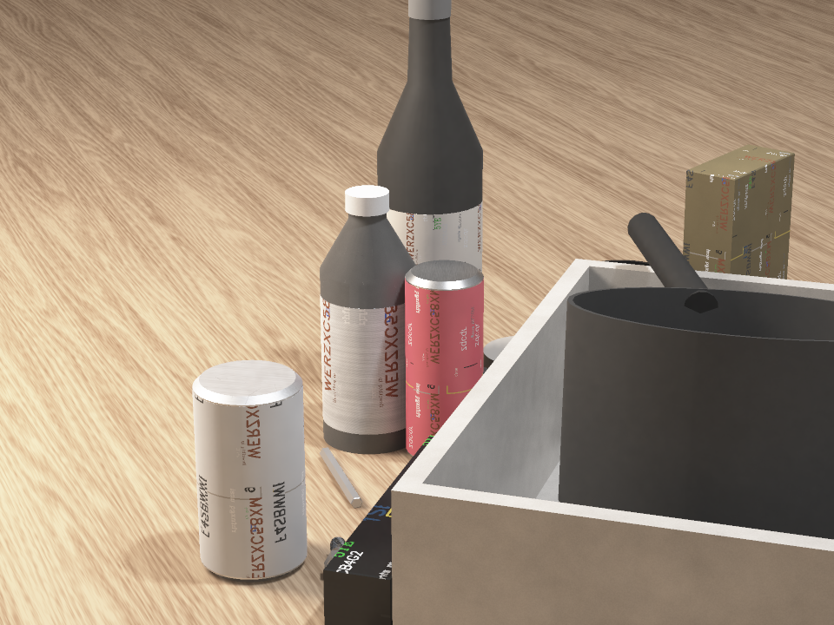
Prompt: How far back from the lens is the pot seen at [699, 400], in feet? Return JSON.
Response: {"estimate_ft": 3.4}

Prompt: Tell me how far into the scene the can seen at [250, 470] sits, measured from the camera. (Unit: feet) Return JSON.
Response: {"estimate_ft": 3.9}

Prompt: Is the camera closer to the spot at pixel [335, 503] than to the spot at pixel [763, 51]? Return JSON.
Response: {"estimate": true}

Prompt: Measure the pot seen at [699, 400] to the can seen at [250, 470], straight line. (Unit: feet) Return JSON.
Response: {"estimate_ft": 0.9}

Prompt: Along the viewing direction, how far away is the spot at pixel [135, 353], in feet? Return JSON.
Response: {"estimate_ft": 5.1}

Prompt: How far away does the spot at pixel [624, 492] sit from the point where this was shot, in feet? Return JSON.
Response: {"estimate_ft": 3.5}

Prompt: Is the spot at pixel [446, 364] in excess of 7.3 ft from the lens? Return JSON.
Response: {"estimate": false}

